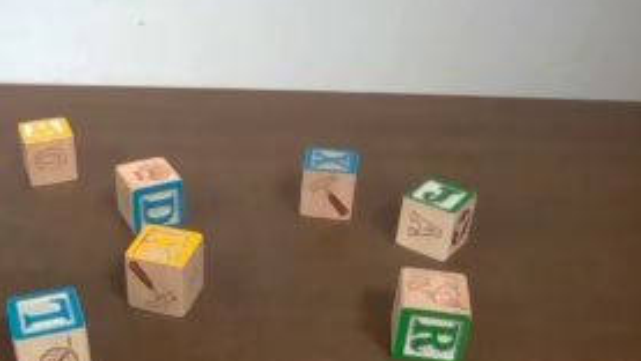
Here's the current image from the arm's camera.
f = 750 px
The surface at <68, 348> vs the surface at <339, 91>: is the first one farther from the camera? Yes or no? no
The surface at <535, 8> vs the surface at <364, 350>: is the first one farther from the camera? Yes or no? yes
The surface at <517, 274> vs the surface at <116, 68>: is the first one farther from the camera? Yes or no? no
